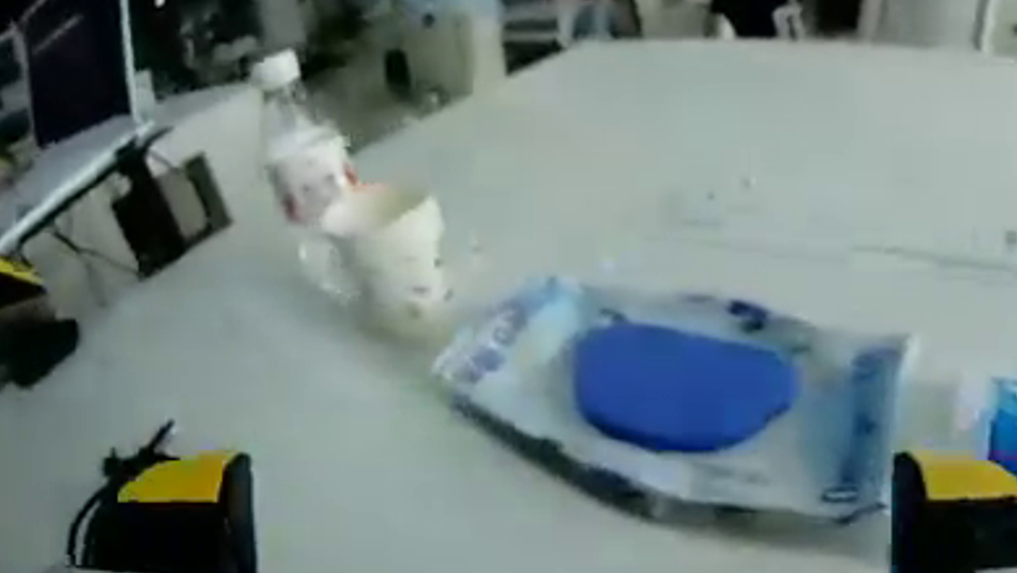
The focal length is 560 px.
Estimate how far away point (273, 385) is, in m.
0.294
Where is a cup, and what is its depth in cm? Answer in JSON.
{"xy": [375, 255], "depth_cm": 28.5}
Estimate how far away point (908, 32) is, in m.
1.223
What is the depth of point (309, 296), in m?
0.383
